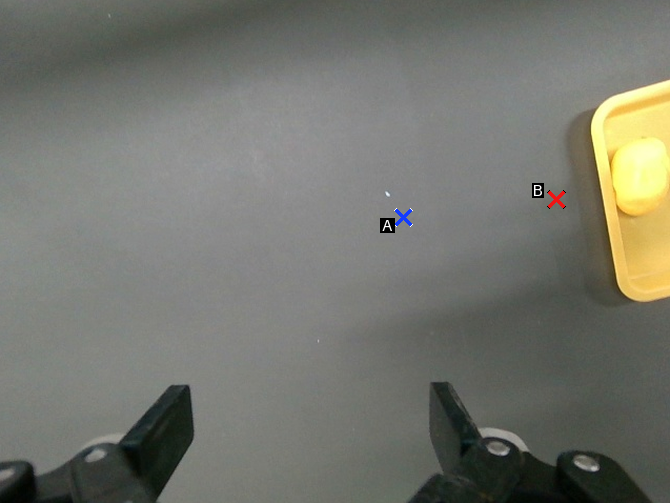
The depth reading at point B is 53.5 cm.
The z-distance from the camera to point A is 54.8 cm.
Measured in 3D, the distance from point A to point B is 20.4 cm.
